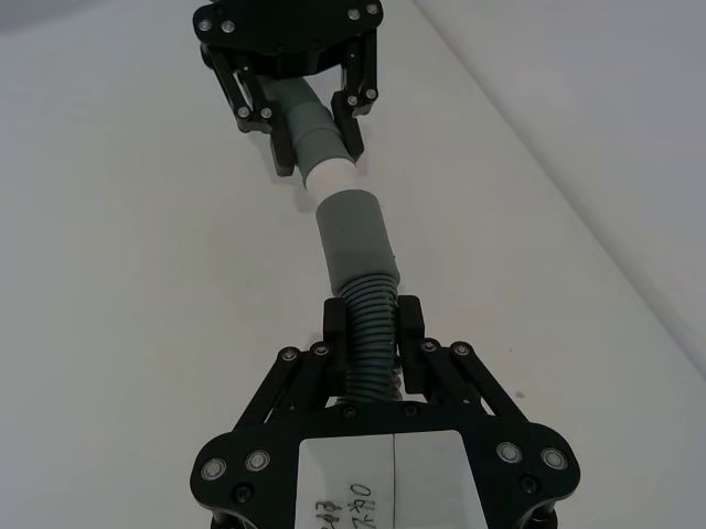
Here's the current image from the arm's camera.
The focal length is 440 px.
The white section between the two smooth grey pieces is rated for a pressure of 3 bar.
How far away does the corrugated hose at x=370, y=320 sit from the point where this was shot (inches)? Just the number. 6.7
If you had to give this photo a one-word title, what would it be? Connection
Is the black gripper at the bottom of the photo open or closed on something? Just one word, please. Closed
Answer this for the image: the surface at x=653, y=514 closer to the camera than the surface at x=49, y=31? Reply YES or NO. YES
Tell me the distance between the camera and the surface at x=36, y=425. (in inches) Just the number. 9.8
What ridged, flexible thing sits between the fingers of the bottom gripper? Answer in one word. Hose
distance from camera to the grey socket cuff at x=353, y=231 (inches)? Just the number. 7.2
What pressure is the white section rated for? The white section is rated for 3 bar.
